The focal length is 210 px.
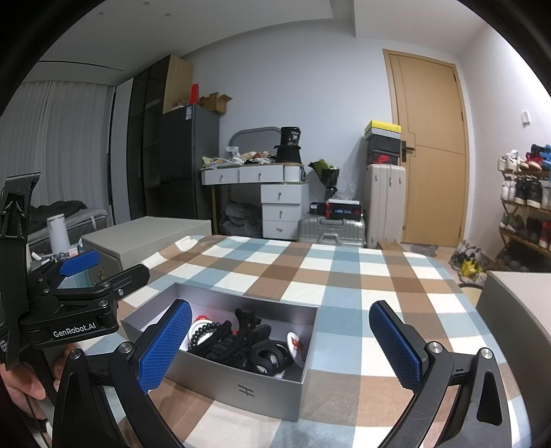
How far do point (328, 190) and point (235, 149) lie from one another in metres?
0.94

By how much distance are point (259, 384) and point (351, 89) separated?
91.20 inches

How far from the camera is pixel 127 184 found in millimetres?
2235

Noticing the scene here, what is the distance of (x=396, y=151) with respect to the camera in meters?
1.40

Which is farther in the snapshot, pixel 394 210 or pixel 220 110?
pixel 220 110

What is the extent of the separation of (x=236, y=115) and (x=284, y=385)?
248.0cm

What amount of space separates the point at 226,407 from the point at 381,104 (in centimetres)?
232.2

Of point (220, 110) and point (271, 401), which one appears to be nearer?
point (271, 401)

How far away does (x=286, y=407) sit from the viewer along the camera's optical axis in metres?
0.12

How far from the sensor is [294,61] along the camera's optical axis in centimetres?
169.0

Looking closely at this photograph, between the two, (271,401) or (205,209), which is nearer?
(271,401)

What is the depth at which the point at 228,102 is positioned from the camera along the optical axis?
2.02 meters

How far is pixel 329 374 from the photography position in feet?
0.59

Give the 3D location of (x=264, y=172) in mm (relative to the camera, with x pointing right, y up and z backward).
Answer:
(-141, 542, -1664)

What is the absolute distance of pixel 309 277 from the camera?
39.9cm

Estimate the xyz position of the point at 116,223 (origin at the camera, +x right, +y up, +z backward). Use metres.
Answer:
(-2.466, 0.241, -2.462)

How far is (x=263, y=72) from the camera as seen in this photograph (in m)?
1.81

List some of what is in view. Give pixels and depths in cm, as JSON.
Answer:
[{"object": "open silver box", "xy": [238, 376], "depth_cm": 12.4}]
